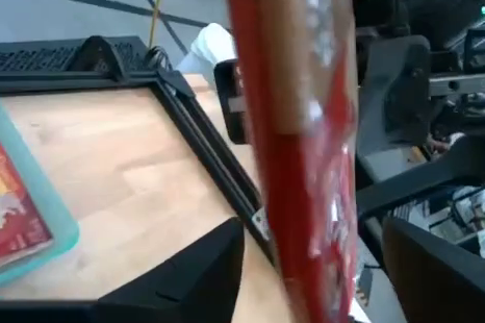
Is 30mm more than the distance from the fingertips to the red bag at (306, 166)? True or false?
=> False.
